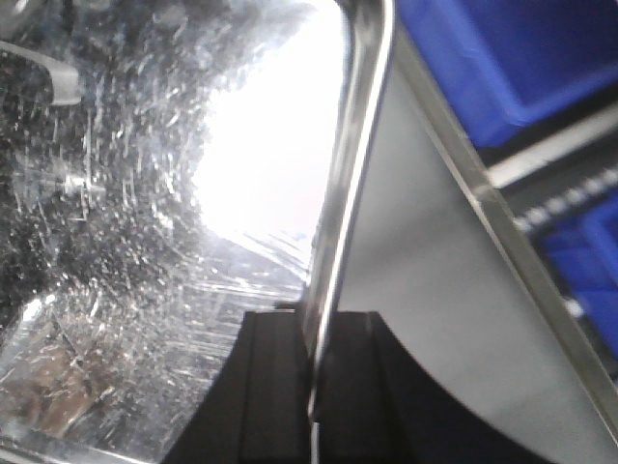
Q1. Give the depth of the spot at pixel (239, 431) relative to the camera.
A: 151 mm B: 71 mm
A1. B: 71 mm

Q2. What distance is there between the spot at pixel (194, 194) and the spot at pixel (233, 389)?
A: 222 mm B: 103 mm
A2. B: 103 mm

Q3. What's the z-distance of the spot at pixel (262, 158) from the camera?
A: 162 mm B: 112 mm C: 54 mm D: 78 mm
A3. A: 162 mm

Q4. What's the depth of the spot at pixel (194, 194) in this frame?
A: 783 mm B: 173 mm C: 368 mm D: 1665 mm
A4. B: 173 mm

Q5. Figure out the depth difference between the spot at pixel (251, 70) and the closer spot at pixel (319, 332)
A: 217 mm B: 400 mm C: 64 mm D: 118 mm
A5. C: 64 mm

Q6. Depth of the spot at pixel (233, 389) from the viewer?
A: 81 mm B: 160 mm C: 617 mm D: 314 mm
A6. A: 81 mm

